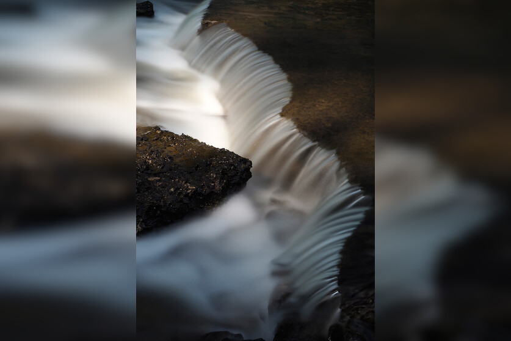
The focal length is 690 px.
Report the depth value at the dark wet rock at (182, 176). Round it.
444cm.
